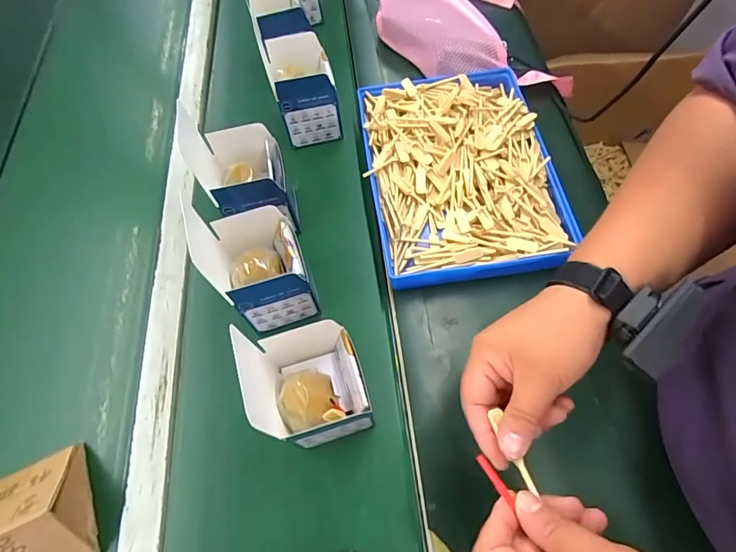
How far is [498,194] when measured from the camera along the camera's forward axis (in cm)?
53.1

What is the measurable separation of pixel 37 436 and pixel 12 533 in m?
1.106

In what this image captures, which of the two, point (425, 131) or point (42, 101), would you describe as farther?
point (42, 101)

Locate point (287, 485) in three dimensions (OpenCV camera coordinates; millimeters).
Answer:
(-80, 210, 451)

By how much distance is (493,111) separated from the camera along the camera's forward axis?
0.576 meters

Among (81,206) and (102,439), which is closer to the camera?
(102,439)

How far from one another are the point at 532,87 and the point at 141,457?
69.8cm

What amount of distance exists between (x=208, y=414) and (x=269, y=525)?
127 millimetres

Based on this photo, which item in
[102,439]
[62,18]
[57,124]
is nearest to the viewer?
[102,439]

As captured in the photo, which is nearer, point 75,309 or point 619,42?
point 619,42

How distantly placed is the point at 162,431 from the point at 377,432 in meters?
0.233

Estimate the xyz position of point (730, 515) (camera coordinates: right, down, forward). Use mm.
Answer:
(266, 175, 322)

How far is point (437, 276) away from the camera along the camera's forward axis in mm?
505

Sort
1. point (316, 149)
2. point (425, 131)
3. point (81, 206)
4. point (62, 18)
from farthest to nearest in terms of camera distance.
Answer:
1. point (81, 206)
2. point (62, 18)
3. point (316, 149)
4. point (425, 131)

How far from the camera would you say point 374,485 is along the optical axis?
0.460m

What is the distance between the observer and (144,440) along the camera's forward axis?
0.481 meters

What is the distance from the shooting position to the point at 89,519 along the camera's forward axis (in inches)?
17.64

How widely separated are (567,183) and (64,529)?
67.3 cm

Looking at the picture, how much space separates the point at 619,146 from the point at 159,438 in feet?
4.069

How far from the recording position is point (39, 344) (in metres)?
1.263

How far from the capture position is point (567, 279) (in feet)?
1.058

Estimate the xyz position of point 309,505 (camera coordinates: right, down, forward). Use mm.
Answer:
(-57, 227, 445)

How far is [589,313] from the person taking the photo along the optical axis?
0.992 feet
